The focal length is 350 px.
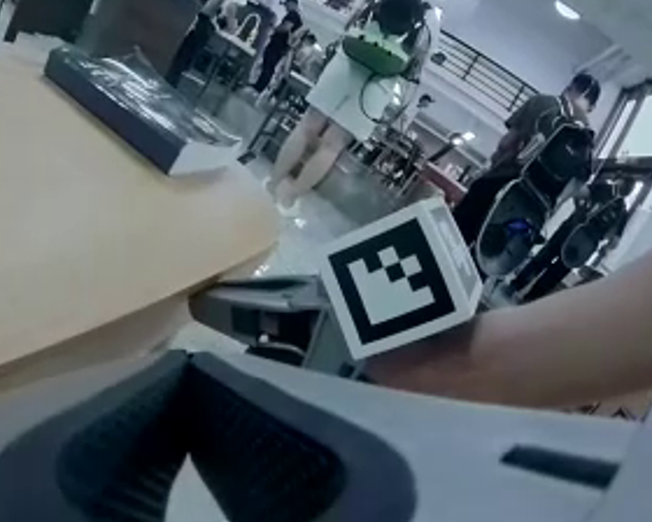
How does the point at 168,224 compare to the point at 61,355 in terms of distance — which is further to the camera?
the point at 168,224

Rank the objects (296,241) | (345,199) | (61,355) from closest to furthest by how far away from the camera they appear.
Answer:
(61,355) < (296,241) < (345,199)

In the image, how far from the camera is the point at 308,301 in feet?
0.742

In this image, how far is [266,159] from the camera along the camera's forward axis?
10.003 feet

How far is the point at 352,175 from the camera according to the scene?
331.7 cm

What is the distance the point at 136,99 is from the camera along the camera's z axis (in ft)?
1.133

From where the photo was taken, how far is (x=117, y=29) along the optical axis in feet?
3.180

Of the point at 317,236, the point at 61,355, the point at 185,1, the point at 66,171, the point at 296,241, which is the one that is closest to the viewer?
the point at 61,355

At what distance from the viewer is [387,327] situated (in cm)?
19.9

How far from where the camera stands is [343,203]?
330.2cm

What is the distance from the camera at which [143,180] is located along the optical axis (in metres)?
0.290

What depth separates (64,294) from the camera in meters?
0.146

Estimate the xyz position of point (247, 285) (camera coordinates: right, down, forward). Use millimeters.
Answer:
(-58, 20, 270)

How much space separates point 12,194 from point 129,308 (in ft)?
0.358

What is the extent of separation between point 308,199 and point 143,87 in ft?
7.920

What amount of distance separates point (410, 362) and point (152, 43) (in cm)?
154.9

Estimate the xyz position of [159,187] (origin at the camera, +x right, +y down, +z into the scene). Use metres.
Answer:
(-0.155, -0.067, 0.304)

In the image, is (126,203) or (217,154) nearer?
(126,203)

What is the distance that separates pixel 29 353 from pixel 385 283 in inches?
6.89

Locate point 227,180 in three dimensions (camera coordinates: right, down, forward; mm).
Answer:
(-125, -104, 441)

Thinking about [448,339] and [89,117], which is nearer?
[448,339]

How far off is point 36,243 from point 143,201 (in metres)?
0.122

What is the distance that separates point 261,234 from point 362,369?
20.3 centimetres
